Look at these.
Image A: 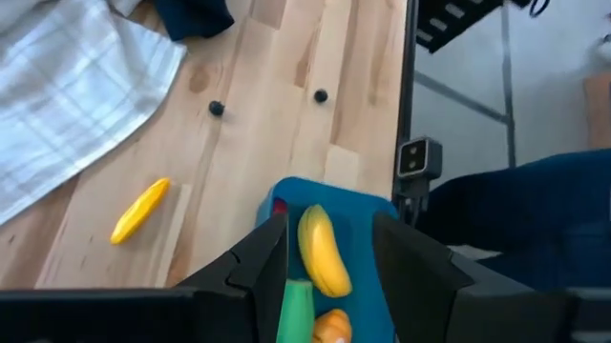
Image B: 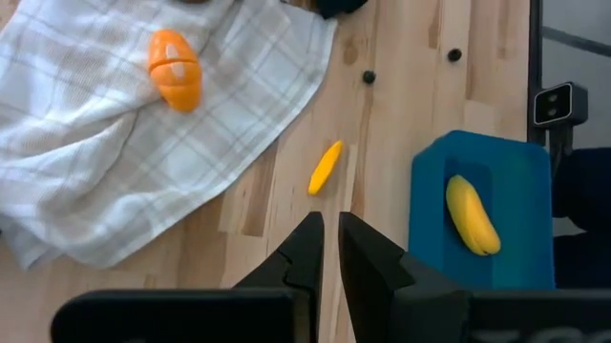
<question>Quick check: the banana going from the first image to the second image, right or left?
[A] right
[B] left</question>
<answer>A</answer>
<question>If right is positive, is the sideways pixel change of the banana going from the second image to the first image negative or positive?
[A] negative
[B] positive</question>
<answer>A</answer>
